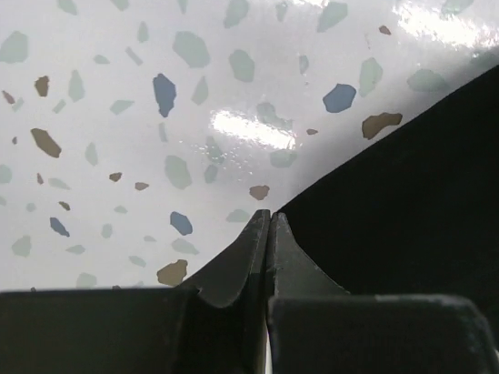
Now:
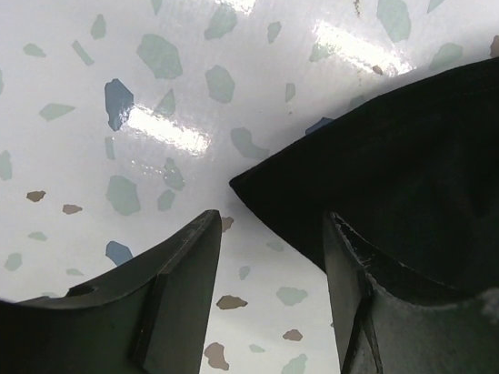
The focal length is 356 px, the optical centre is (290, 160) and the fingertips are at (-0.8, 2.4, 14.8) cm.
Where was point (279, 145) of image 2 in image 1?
[301, 115]
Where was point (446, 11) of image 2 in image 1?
out of view
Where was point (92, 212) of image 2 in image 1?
[156, 187]
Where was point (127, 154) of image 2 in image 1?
[176, 136]
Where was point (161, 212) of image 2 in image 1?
[208, 184]
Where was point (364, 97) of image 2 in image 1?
[376, 60]
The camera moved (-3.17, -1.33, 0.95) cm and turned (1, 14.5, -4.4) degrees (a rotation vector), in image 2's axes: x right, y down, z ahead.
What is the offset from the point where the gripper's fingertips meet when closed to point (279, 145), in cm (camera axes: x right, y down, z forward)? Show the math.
Match in image 1: (301, 115)
Lens distortion: small
Without the rotation = (301, 115) rotated by (-1, -14.5, 4.4) degrees = (213, 118)
Disparity in x = 213 - 279 = -66 px
Pixels from centre = 213 - 290 = -77 px
Depth = (focal length * move right - pixels from centre * move ahead) / disparity = (356 * (-3.17) - (-77) * 0.95) / (-66) = (-1128.52 - (-73.15)) / (-66) = -1055.37 / (-66) = 16.0 cm
Right of the camera = (x - centre x) * depth / focal length = (279 - 290) * 16.0 / 356 = -0.5 cm
Down from the camera = (y - centre y) * depth / focal length = (145 - 160) * 16.0 / 356 = -0.7 cm
From the fingertips = (right, down, depth) - fingertips = (-0.5, -0.7, 16.0) - (-0.8, 2.4, 14.8) = (0.3, -3.1, 1.2) cm
If I closed now, would that point be between the fingertips? no
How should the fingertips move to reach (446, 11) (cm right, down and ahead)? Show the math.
Match in image 1: out of view, so can't triangulate
Depth by eye ≈ 14.3 cm
Right of the camera ≈ 6.4 cm
Down from the camera ≈ -6.1 cm
From the fingertips = (right, down, depth) - fingertips = (6.4, -6.1, 14.3) - (-0.8, 2.4, 14.8) = (7.2, -8.5, -0.5) cm
If I closed now, would that point be between the fingertips? no
